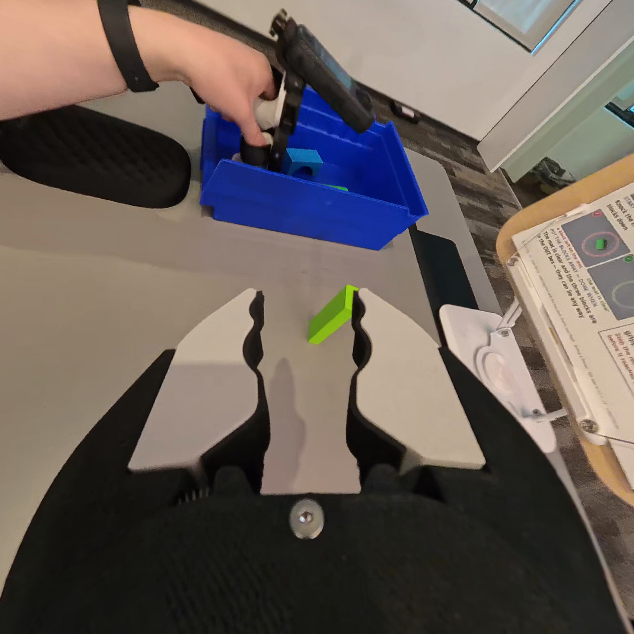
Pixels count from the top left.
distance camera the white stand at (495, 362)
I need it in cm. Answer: Maybe 47.4 centimeters.
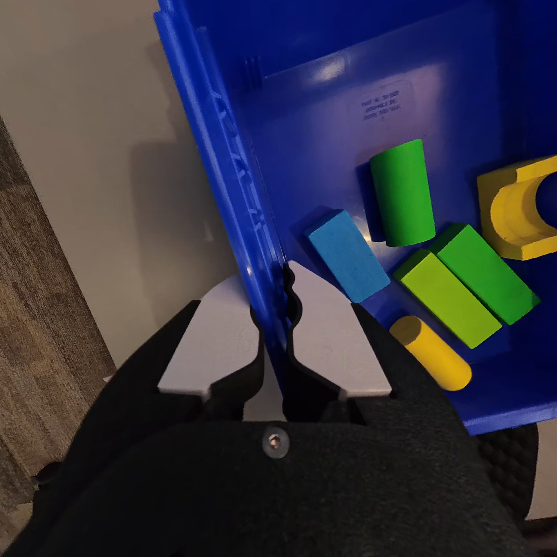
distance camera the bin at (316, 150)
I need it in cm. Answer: Maybe 16.4 centimeters.
